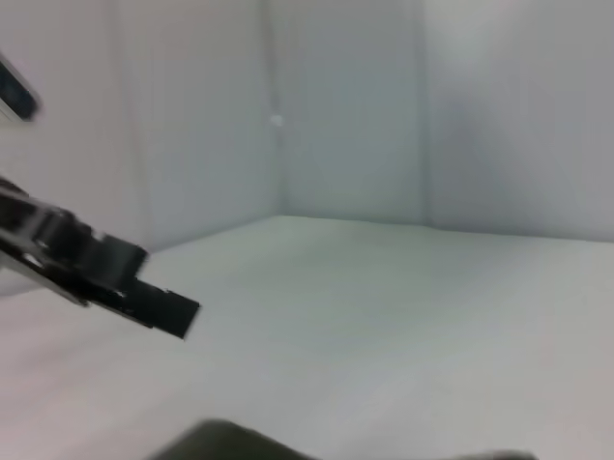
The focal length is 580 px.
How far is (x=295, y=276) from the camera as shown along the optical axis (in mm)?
889

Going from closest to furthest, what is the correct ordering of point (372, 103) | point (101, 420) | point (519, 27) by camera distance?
1. point (101, 420)
2. point (519, 27)
3. point (372, 103)

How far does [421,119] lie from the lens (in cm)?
112.4

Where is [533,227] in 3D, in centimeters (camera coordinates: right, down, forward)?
(40.3, -0.4, 104.5)

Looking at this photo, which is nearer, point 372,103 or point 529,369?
point 529,369

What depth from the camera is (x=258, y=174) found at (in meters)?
1.33

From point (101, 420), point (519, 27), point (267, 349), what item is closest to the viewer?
point (101, 420)

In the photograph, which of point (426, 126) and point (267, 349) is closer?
point (267, 349)

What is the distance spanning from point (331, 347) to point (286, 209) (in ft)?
2.49

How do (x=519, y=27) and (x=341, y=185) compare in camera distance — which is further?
(x=341, y=185)

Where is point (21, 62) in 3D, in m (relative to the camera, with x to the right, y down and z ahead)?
(-0.433, -0.255, 0.904)

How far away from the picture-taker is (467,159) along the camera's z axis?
3.571 ft

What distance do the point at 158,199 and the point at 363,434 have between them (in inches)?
30.31

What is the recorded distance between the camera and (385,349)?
2.026 feet

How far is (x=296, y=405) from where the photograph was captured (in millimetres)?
520

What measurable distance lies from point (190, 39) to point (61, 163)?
0.37 m

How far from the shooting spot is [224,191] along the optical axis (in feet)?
4.13

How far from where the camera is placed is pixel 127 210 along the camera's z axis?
107.5 centimetres

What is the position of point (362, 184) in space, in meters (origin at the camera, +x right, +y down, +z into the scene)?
(0.116, -0.097, 1.234)

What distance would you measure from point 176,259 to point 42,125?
304mm

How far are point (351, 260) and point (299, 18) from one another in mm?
574

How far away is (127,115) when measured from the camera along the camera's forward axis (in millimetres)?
1058

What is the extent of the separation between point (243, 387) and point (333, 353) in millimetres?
107
